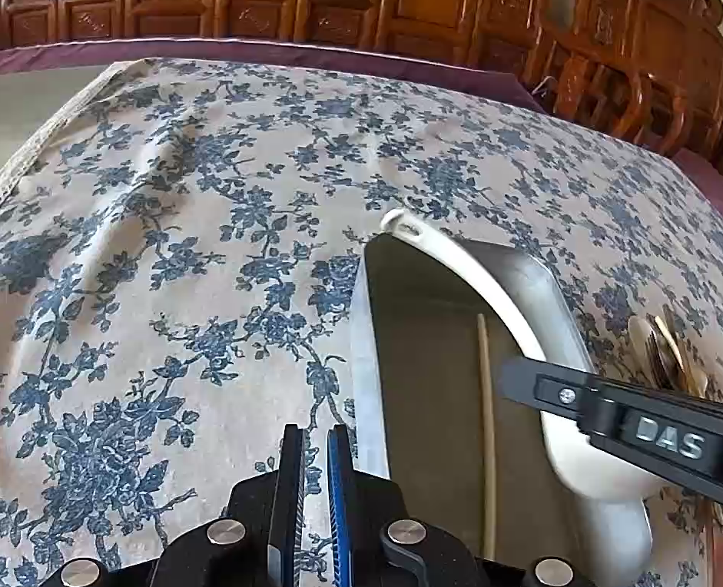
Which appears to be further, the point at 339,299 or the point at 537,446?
the point at 339,299

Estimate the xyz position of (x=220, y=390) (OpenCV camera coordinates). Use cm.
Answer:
(-7.4, 5.1, 23.8)

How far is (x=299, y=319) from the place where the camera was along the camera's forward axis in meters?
0.285

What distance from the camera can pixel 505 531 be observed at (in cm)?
20.9

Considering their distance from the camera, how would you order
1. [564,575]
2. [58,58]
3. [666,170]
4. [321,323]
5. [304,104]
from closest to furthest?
[564,575] → [321,323] → [304,104] → [666,170] → [58,58]

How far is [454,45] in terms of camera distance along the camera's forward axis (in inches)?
46.81

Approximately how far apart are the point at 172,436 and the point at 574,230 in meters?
0.402

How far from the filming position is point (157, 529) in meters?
0.175

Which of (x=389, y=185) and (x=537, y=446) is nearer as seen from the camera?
(x=537, y=446)

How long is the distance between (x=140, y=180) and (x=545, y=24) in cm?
125.5

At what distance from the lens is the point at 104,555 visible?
0.159 meters

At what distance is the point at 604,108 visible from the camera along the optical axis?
877 mm

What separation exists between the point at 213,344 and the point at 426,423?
127 millimetres

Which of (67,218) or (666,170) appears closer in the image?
(67,218)

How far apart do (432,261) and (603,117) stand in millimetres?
858

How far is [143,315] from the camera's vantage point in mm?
263

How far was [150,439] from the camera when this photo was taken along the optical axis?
20.9 centimetres

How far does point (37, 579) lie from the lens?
14.1 cm

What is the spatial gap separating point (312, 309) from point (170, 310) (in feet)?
0.288

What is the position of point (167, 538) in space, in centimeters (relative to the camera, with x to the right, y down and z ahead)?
(-8.3, 10.6, 17.3)

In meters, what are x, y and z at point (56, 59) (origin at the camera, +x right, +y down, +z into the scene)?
(-0.746, -0.610, 0.901)

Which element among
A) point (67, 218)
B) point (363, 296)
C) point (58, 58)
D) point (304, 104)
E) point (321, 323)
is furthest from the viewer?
point (58, 58)

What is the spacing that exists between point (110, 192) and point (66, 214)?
1.68 inches
